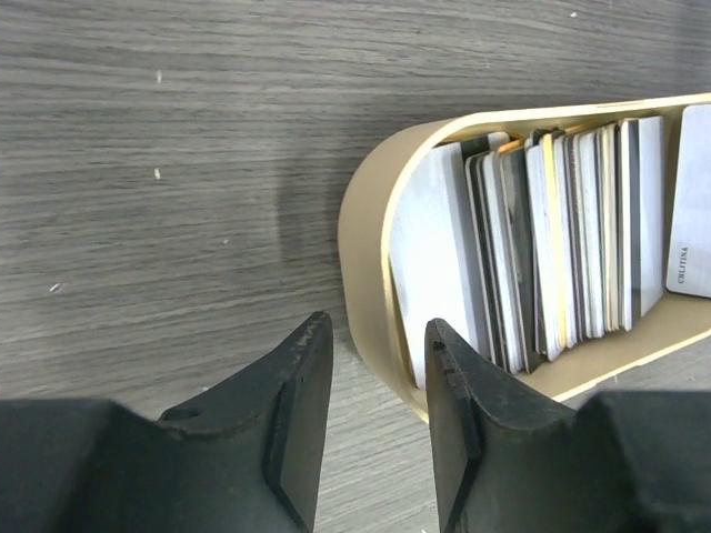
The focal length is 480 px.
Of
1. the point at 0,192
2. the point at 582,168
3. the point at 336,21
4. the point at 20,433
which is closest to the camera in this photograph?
the point at 20,433

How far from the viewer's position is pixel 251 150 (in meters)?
0.153

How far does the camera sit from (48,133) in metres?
0.132

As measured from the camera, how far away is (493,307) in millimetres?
175

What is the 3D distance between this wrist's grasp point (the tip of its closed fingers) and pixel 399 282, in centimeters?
2.3

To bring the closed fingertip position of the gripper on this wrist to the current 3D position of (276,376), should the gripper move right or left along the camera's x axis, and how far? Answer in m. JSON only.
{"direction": "left", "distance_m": 0.022}

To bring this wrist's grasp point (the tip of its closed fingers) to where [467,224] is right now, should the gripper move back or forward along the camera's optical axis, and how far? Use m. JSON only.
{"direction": "forward", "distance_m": 0.019}

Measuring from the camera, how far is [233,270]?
6.21 inches

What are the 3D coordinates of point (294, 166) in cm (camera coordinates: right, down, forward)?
(-2.0, -3.3, 16.0)

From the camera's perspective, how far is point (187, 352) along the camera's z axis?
6.16 inches

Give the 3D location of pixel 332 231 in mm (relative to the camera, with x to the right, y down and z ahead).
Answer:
(-8, -12, 169)

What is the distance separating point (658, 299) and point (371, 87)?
16.2 centimetres

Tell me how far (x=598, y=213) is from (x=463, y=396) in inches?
5.32

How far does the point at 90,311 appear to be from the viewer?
14.4 centimetres

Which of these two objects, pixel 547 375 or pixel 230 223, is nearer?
pixel 230 223

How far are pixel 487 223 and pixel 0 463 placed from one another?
0.499ft

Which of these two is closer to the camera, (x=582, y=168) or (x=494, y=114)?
(x=494, y=114)

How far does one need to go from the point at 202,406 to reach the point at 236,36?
0.377 feet

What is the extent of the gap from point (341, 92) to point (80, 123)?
0.078 m

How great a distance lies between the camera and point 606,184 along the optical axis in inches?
7.16

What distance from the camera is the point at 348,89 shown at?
162 millimetres

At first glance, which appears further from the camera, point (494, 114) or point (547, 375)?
point (547, 375)

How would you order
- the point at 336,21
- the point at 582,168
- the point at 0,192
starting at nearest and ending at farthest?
the point at 0,192 < the point at 336,21 < the point at 582,168

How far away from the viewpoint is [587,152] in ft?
0.577

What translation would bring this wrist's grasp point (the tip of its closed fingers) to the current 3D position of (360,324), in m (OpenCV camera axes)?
(-0.005, 0.000, 0.007)

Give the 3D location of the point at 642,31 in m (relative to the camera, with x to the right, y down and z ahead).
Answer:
(0.132, -0.108, 0.211)

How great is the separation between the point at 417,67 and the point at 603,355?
135 millimetres
